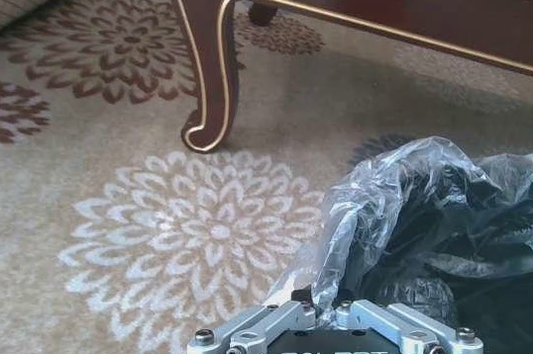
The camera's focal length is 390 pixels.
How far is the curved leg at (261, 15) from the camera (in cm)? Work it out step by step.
Actual size ≈ 7.8 cm
Edge pixels: (248, 11), (272, 18)
Size in pixels = √((272 − 248)² + (18 − 11)²) = 25 px
Distance = focal length × actual size ÷ size in pixels = 390 × 7.8 ÷ 25 = 121.7 cm
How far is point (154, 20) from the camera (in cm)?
109.8
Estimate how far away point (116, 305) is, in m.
0.516
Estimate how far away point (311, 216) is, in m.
0.711
